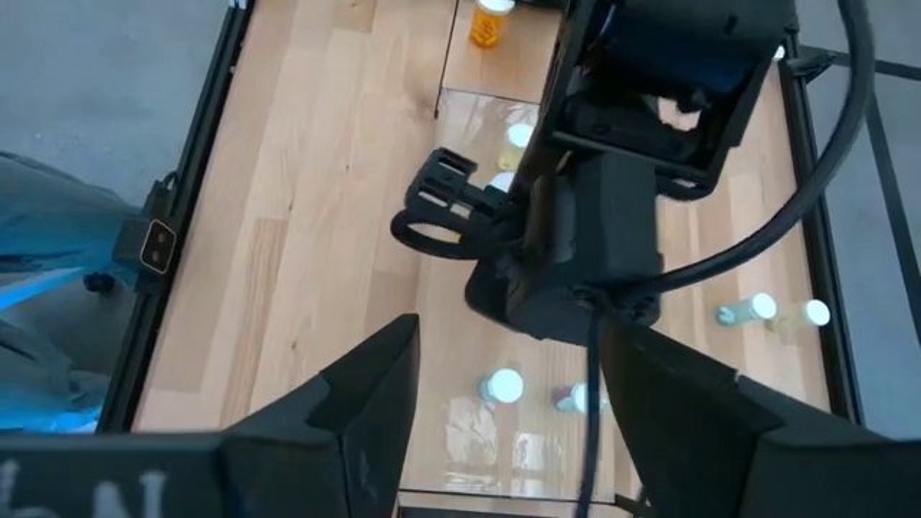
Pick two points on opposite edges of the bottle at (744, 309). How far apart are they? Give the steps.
Physical size ≈ 6.6 cm
Opposite edges: (715, 314), (776, 304)
Size in pixels = √((776 - 715)² + (314 - 304)²) = 62 px
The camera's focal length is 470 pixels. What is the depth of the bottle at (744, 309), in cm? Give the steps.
Distance = focal length · physical size / size in pixels = 470 · 6.6 / 62 = 50.0 cm
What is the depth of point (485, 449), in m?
0.408
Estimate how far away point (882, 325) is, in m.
1.530
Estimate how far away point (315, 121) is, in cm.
53.0
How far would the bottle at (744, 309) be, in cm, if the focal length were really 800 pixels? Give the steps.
Distance = focal length · physical size / size in pixels = 800 · 6.6 / 62 = 85.2 cm
